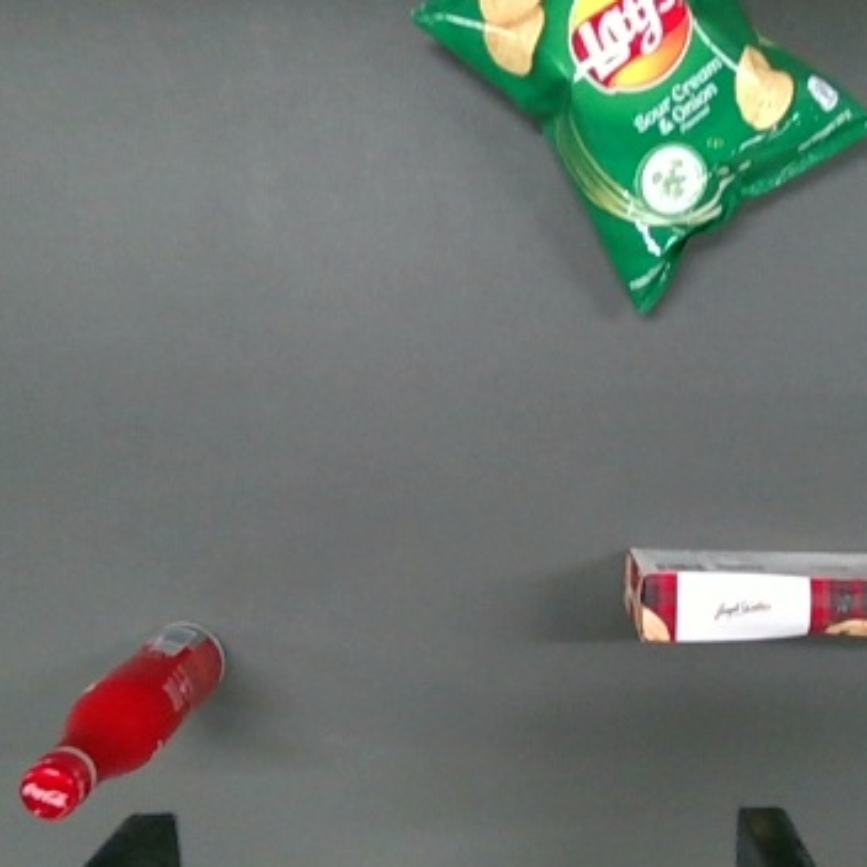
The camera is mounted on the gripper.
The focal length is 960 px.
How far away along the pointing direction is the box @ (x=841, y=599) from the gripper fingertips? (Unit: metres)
0.351 m more.
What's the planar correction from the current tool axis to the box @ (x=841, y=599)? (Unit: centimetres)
You'd move 18.8 cm right and 5.7 cm down.
